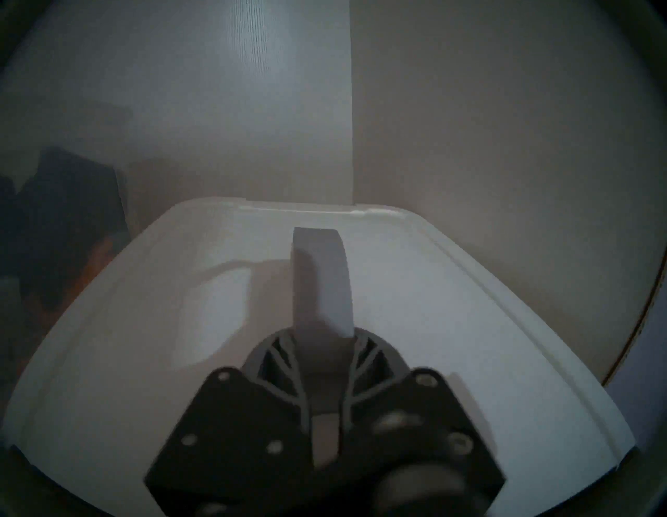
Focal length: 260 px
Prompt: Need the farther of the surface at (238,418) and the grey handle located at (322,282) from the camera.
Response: The grey handle located at (322,282).

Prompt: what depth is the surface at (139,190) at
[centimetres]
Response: Approximately 45.4 cm.

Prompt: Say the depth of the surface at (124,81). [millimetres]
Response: Approximately 371 mm.

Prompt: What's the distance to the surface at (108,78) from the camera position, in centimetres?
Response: Approximately 35.8 cm.

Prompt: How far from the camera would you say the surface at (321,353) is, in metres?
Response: Approximately 0.108 m.

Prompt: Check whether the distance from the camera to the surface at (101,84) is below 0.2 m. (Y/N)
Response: N.

